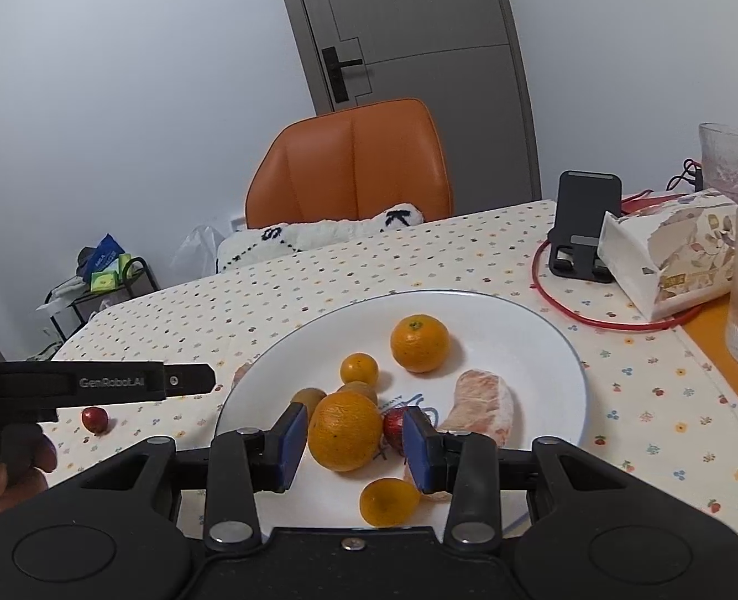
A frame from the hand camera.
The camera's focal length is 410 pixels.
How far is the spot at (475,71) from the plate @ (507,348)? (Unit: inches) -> About 63.3in.
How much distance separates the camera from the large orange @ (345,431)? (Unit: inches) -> The large orange @ (345,431) sits about 7.9in away.
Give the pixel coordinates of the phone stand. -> (585,221)
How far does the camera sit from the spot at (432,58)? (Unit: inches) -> Roughly 57.2in.
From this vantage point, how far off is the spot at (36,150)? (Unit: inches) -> The spot at (36,150) sits about 59.0in away.
